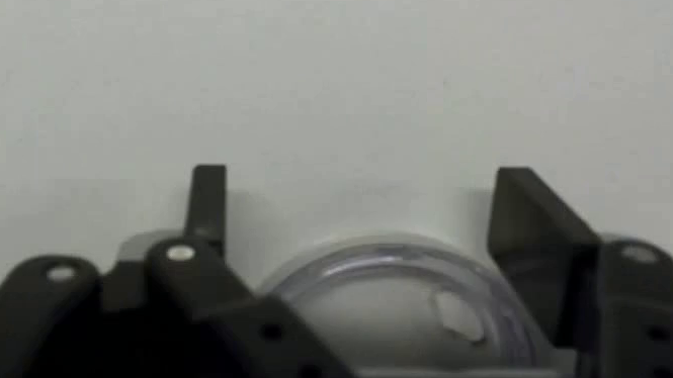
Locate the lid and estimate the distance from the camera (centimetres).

(399, 254), 19.1 centimeters

